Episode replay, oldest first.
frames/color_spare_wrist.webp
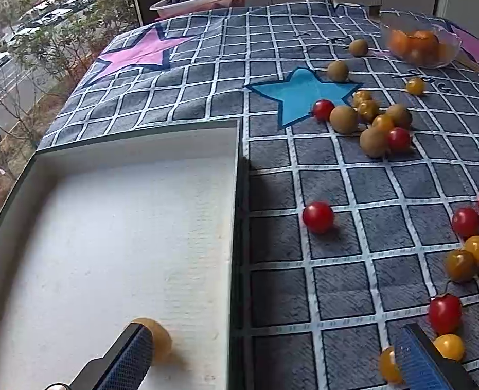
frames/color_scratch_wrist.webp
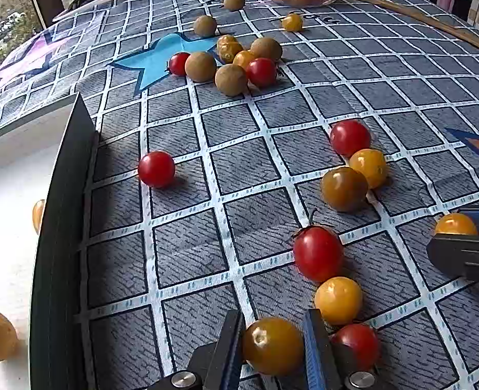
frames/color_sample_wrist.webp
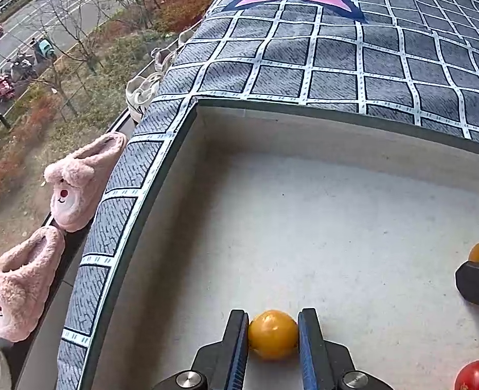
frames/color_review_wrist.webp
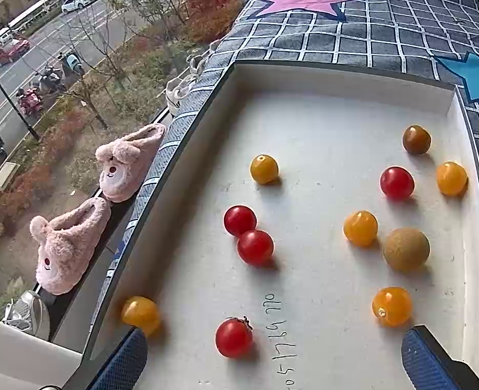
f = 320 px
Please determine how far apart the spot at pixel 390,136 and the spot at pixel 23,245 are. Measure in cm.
About 190.3 centimetres.
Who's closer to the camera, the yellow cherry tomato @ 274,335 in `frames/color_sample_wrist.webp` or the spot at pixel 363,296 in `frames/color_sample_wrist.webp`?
The yellow cherry tomato @ 274,335 in `frames/color_sample_wrist.webp`.
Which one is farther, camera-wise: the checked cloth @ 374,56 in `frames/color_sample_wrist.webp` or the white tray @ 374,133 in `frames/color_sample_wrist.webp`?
The checked cloth.
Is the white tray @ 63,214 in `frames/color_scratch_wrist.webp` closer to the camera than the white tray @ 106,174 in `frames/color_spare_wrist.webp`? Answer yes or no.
Yes.
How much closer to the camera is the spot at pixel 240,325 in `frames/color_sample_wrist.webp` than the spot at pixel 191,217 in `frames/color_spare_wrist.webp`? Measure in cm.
12.5 centimetres.
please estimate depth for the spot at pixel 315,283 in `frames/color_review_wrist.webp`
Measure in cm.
About 17.7 centimetres.
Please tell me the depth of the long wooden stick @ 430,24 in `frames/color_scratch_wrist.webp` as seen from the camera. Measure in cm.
About 33.0 centimetres.
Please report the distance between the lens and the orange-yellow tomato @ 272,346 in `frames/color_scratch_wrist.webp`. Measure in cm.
About 10.2 centimetres.
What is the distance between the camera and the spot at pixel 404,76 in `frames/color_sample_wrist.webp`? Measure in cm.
About 21.6 centimetres.
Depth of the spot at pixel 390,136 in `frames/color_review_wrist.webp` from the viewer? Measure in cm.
About 24.0 centimetres.
